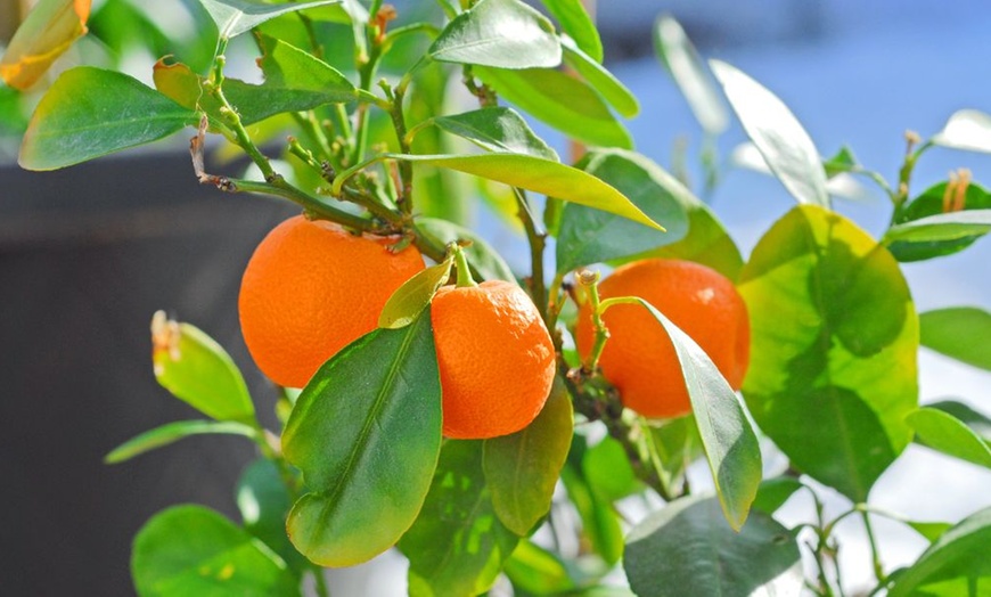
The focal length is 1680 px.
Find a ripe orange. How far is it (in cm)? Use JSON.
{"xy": [316, 295], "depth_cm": 36.2}
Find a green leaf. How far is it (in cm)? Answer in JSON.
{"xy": [830, 349], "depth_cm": 42.1}
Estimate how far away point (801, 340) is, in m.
0.42
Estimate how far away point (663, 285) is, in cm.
40.8
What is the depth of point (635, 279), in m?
0.41
